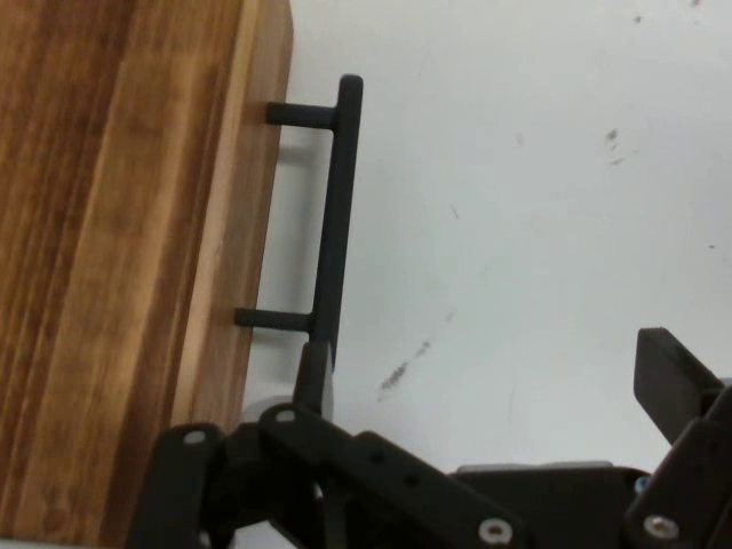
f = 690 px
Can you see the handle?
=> Yes.
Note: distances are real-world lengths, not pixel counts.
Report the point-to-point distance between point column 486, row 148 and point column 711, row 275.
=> Roughly 0.161 metres in a straight line.
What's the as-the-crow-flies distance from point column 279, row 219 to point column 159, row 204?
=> Roughly 0.144 metres.
